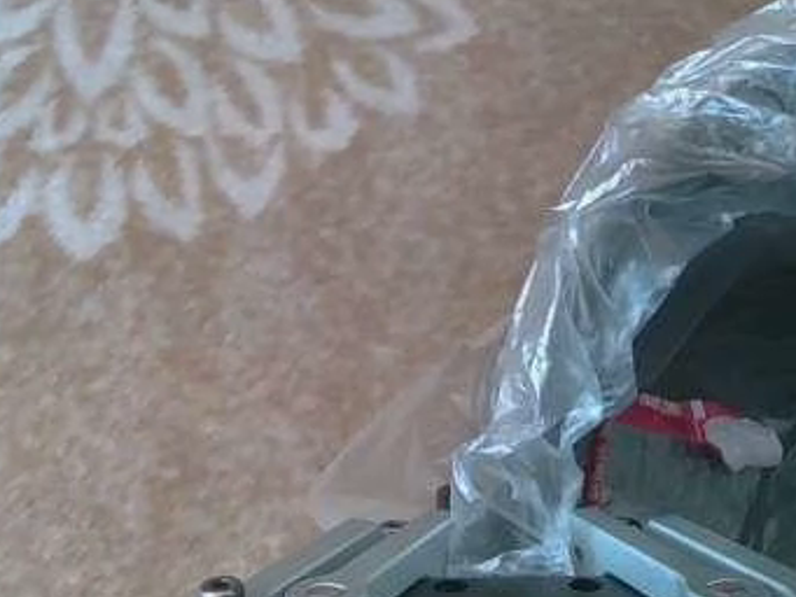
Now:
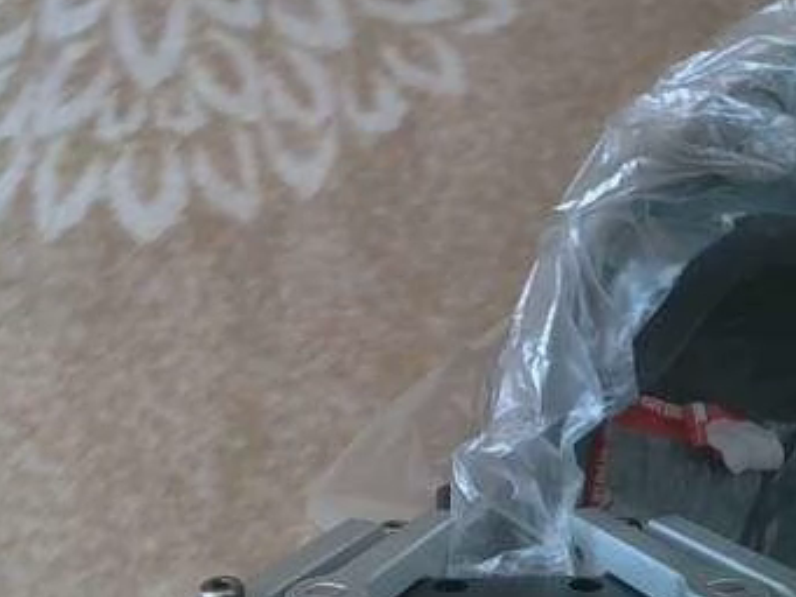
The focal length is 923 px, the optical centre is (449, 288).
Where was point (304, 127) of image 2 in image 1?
[251, 143]
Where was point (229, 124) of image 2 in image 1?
[173, 138]
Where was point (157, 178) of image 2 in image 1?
[95, 192]
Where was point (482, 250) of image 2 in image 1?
[431, 276]
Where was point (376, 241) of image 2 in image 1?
[322, 264]
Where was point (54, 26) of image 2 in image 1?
out of view
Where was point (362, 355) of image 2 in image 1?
[303, 383]
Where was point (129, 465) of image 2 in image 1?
[54, 494]
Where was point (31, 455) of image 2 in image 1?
out of view
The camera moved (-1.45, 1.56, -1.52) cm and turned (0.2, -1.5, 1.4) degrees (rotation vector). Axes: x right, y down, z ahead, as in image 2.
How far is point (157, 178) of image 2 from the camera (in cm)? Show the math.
Match in image 1: (95, 192)
Lens distortion: small
Without the rotation = (95, 192) rotated by (-0.2, 1.5, -1.4) degrees = (120, 204)
Disparity in x = 120 - 157 = -37 px
Pixels from centre = 120 - 449 = -329 px
Depth = (focal length · move right - pixels from centre · move ahead) / disparity = (923 · (-1.45) - (-329) · (-1.52)) / (-37) = (-1338.35 - 500.08) / (-37) = -1838.43 / (-37) = 49.7 cm
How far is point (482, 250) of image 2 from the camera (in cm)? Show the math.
Match in image 1: (431, 276)
Lens distortion: small
Without the rotation = (431, 276) rotated by (-0.2, 1.5, -1.4) degrees = (455, 279)
Disparity in y = 279 - 250 = 29 px
Pixels from centre = 279 - 288 = -9 px
Depth = (focal length · move down - pixels from centre · move ahead) / disparity = (923 · 1.56 - (-9) · (-1.52)) / 29 = (1439.88 - 13.68) / 29 = 1426.2 / 29 = 49.2 cm
